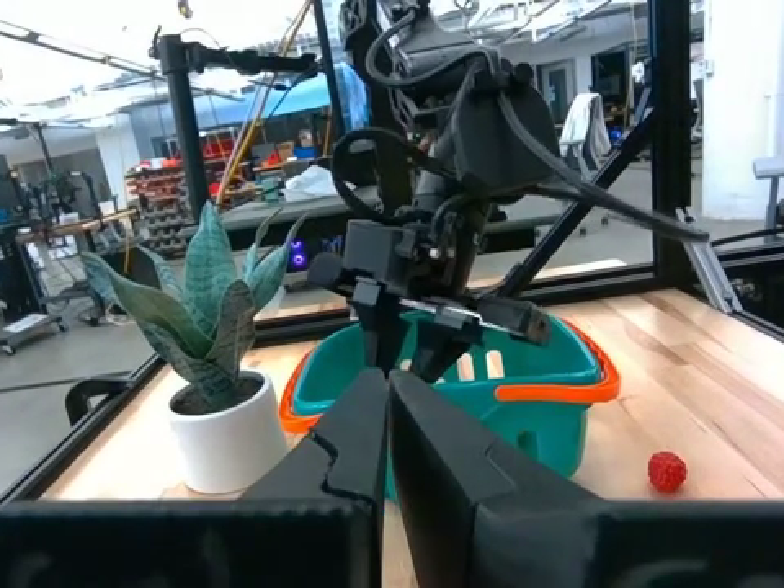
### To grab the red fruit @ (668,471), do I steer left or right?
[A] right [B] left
[A]

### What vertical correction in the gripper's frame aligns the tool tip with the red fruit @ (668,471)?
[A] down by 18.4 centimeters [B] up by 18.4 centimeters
[A]

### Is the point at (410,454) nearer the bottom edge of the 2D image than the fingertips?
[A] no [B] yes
[B]

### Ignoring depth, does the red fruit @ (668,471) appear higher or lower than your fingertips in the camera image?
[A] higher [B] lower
[B]

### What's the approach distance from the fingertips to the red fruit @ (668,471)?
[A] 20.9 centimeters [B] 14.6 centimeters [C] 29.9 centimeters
[A]

